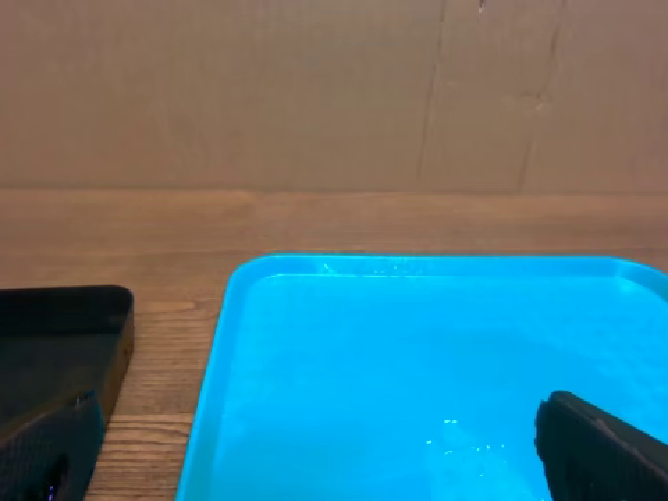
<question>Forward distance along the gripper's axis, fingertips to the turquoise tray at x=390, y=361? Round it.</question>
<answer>around 19 cm</answer>
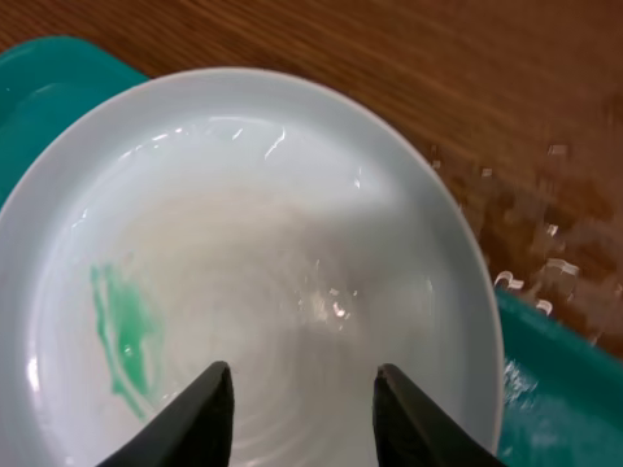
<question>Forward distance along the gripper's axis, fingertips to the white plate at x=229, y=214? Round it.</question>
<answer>around 8 cm</answer>
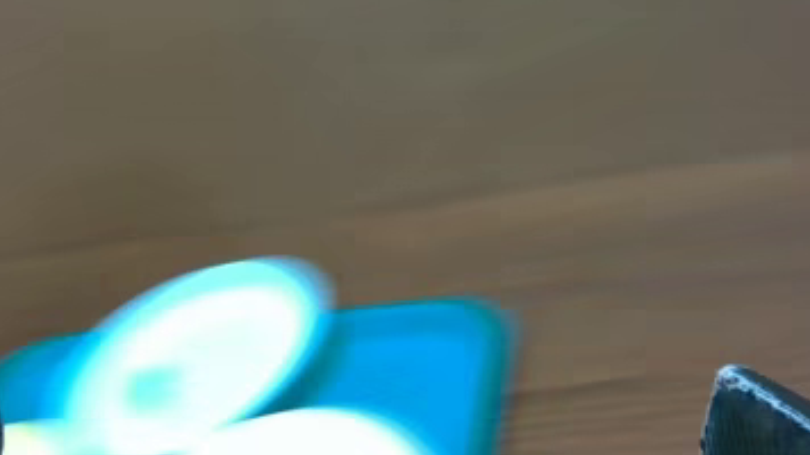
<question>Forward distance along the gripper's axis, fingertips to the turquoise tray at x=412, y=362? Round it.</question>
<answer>around 28 cm</answer>
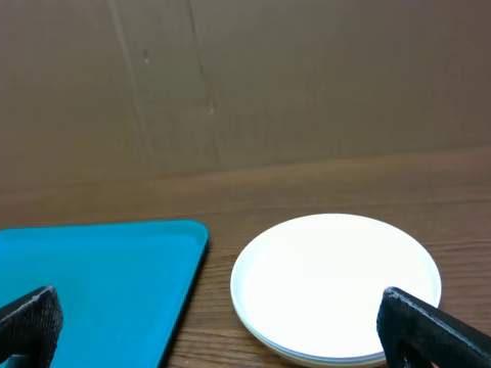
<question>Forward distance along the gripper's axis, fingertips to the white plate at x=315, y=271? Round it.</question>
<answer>around 20 cm</answer>
